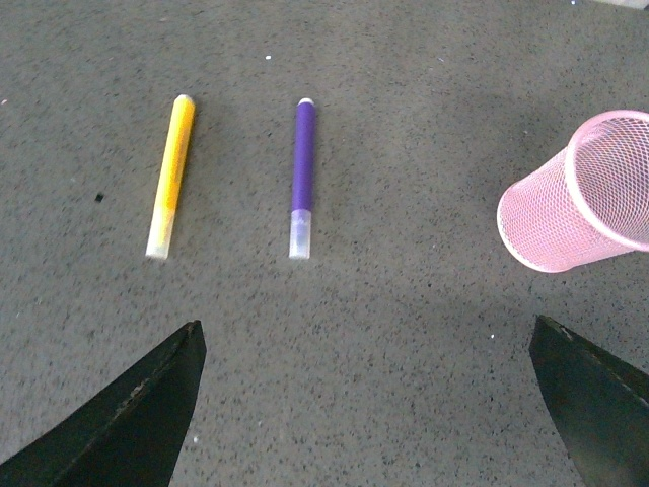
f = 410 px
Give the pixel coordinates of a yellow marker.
(170, 176)
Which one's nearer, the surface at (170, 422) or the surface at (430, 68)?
The surface at (170, 422)
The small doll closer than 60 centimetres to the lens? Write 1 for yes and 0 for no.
Not in frame
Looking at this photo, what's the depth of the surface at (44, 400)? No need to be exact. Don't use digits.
Twenty-seven centimetres
